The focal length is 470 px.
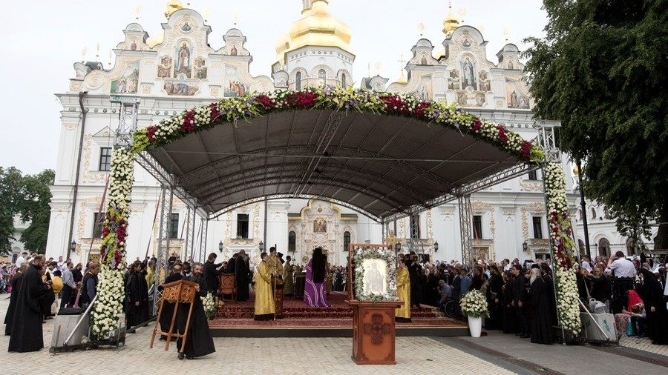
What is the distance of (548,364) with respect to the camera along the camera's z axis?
27.0 feet

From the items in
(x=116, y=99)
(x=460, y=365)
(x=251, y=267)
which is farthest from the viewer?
(x=251, y=267)

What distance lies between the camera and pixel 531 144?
36.7 feet

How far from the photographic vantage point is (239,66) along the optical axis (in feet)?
102

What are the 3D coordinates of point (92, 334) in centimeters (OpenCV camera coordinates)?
(-468, 285, 912)

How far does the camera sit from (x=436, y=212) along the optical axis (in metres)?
32.1

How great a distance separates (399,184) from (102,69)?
23.6 m

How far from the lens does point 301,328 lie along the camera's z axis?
11172mm

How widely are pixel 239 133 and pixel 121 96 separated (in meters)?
2.95

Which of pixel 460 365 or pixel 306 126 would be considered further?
pixel 306 126

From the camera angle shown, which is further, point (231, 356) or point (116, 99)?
point (116, 99)

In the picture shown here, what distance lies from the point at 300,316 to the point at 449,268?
7.27 metres

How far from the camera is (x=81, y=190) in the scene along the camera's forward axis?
28359mm

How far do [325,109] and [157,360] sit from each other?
6.16 metres

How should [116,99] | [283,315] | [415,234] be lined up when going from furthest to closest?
[415,234] > [283,315] > [116,99]

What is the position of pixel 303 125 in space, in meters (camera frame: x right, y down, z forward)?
(-0.83, -1.67, 12.66)

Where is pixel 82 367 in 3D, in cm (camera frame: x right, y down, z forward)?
(-402, 289, 754)

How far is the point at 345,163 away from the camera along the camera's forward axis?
16.7 meters

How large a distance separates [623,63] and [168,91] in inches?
976

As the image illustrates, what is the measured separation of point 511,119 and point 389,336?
1087 inches

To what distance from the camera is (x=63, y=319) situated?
8.84 meters

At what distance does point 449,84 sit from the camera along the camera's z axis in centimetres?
3262

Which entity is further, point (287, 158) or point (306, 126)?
point (287, 158)
